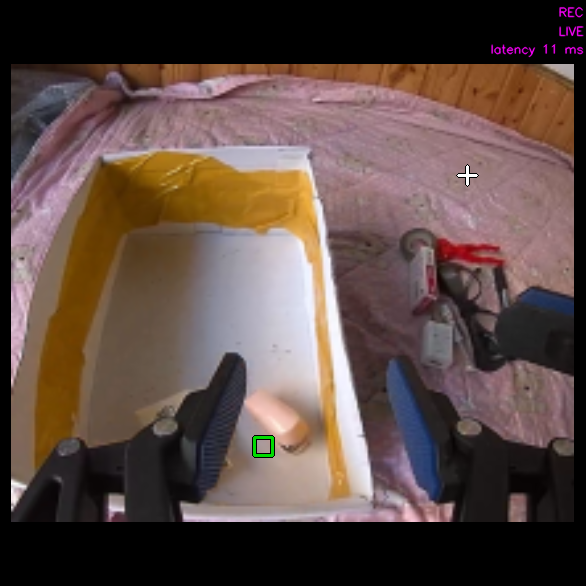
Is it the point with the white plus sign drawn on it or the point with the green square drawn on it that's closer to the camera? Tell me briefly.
The point with the green square drawn on it, I think.
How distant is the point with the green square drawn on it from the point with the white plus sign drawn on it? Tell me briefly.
Just about 55.2 centimetres.
